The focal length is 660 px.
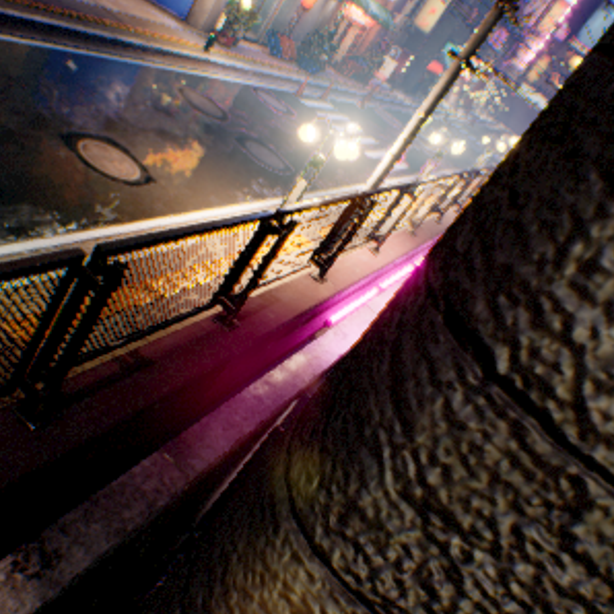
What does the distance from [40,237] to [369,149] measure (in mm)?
17618

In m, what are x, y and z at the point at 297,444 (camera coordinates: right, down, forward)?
(-0.02, 0.24, 1.16)

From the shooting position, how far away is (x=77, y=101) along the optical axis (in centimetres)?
1210

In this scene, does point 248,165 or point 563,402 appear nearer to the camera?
point 563,402

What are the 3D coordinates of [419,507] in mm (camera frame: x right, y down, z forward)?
(161, 288, 928)

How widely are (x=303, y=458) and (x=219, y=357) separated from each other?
5.06 meters

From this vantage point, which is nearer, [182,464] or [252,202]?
[182,464]

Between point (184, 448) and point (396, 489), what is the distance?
5.37 metres

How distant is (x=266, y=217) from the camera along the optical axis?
5.92 meters

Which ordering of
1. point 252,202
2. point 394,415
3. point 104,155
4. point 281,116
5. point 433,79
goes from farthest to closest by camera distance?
point 433,79 > point 281,116 > point 252,202 > point 104,155 > point 394,415

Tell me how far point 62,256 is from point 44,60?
1068cm

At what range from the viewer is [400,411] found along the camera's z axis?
3.10 ft

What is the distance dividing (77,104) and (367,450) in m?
12.4

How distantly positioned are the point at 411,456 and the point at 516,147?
0.52 meters

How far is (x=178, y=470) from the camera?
579cm

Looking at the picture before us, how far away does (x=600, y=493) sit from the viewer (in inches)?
32.5

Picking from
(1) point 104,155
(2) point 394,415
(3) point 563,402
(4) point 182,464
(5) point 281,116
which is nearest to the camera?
(3) point 563,402

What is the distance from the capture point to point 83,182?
990 cm

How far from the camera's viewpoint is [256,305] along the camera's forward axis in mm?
7271

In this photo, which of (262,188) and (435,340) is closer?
(435,340)

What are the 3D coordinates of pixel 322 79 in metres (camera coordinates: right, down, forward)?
(0.68, -9.75, 28.75)

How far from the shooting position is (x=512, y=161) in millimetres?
998

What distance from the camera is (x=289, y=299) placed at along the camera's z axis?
25.8ft
